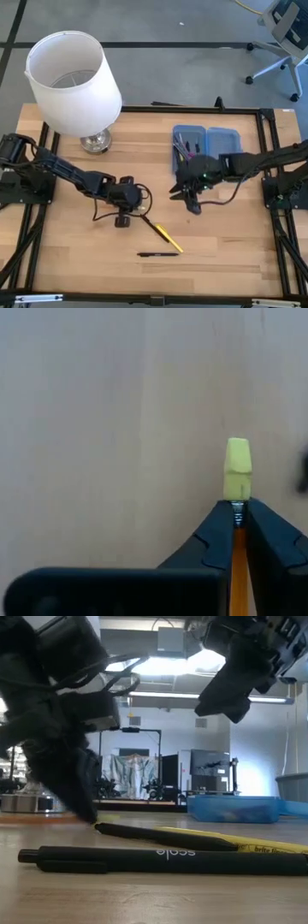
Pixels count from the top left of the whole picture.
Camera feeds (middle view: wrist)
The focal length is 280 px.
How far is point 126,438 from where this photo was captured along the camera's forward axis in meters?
0.135

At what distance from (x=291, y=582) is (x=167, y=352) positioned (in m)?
0.130

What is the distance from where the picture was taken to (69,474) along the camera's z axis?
5.26 inches

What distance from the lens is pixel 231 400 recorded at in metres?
0.135

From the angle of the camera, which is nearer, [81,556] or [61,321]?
[81,556]

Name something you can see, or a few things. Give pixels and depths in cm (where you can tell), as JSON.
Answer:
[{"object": "yellow eraser cap", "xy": [237, 466], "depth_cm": 10.5}, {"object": "orange pencil", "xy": [237, 556]}, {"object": "metal ferrule", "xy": [237, 511], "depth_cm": 9.1}]

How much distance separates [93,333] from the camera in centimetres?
15.5

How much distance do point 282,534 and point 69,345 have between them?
0.140 metres

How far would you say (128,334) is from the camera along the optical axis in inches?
5.99

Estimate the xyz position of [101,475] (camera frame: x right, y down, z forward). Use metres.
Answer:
(-0.023, 0.006, 0.132)

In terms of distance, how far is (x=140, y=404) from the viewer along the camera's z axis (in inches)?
5.49

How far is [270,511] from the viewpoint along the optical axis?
0.086m

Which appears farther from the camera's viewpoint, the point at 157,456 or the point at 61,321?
the point at 61,321

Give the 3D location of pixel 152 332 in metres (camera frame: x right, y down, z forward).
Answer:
(0.000, -0.070, 0.151)

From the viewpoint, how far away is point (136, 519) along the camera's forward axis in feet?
0.406

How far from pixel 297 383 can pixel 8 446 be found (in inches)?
5.68

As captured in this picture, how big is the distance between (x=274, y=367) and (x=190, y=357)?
44mm
